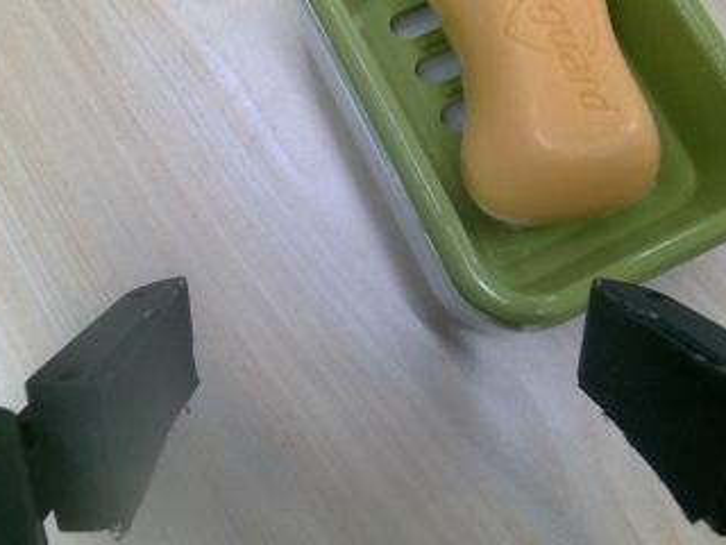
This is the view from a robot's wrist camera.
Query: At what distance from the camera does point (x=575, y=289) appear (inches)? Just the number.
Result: 4.7
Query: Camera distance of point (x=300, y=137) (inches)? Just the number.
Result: 6.2
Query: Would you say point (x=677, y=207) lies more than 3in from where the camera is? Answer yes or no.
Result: yes
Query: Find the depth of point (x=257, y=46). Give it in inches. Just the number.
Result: 6.4
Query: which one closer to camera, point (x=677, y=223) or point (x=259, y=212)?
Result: point (x=677, y=223)
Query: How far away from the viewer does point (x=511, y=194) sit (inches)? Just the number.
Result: 4.9
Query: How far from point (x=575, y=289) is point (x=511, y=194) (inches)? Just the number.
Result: 1.1
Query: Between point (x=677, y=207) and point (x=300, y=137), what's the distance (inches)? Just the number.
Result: 4.4
